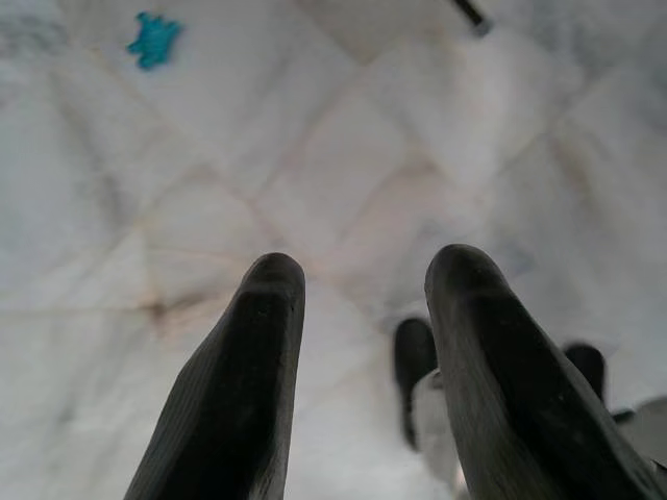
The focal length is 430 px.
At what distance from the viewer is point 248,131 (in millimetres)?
672

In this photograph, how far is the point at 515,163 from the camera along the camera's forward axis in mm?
666

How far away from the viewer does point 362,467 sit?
63.2 cm

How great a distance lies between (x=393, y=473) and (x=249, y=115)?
0.594 meters

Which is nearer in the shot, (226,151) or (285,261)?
(285,261)

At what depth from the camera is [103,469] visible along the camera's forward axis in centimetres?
63.8

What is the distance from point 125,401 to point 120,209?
0.972ft

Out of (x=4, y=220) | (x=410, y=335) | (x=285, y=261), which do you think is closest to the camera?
(x=285, y=261)

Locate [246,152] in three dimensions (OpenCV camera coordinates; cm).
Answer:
(-14.5, -15.6, 66.9)

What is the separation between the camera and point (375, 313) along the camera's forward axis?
651 millimetres

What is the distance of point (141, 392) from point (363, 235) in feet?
1.363

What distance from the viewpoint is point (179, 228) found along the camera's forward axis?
66.2 centimetres

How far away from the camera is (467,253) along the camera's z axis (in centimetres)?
10.3

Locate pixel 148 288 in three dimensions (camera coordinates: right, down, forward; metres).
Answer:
(-0.294, 0.056, 0.656)

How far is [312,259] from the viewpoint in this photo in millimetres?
658

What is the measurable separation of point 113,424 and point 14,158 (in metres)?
0.461

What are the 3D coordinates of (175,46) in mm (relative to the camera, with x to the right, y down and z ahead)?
(-263, -333, 680)

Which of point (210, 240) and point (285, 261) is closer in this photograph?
point (285, 261)

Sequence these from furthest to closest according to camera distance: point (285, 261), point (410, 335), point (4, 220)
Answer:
point (4, 220), point (410, 335), point (285, 261)

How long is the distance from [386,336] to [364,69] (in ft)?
1.393

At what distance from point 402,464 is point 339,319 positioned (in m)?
0.234

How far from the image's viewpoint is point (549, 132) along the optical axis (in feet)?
2.216
